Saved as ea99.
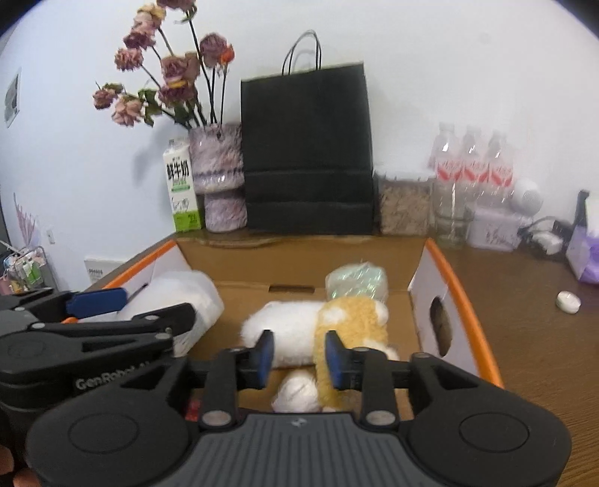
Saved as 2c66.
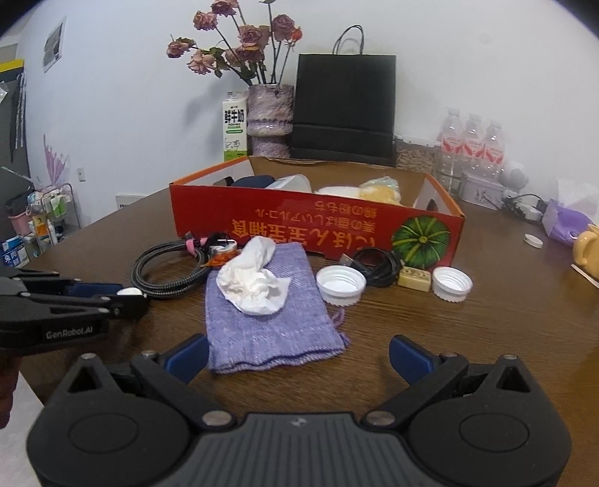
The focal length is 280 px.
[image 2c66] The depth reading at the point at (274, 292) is 22 cm.
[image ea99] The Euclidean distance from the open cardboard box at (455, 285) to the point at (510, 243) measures 35 cm.
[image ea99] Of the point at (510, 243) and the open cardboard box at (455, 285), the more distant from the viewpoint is the point at (510, 243).
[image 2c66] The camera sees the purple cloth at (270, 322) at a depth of 20 cm.
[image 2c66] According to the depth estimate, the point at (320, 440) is 5 cm from the camera.
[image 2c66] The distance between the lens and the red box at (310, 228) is 28 cm.
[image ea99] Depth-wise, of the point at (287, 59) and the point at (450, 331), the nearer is the point at (450, 331).
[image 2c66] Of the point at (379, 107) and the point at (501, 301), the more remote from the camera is the point at (379, 107).
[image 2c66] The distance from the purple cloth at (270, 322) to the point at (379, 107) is 59 cm.
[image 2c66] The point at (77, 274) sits 26 cm from the camera.
